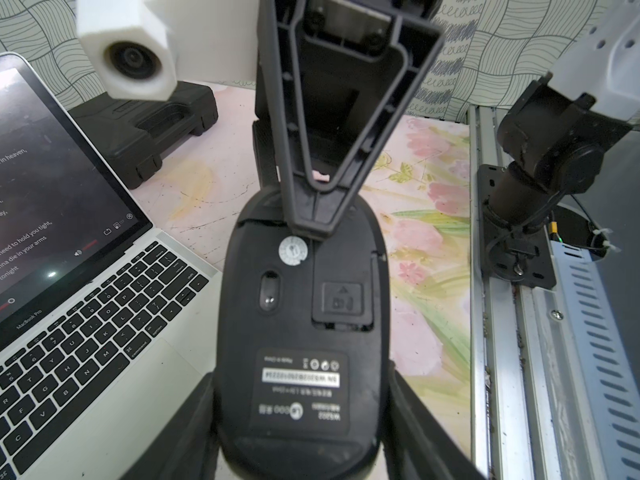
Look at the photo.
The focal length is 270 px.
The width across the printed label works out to 27 millimeters.
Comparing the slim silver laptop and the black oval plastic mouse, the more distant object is the slim silver laptop.
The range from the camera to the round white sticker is 93 millimeters.
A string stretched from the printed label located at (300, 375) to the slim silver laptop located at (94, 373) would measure 265 millimeters.
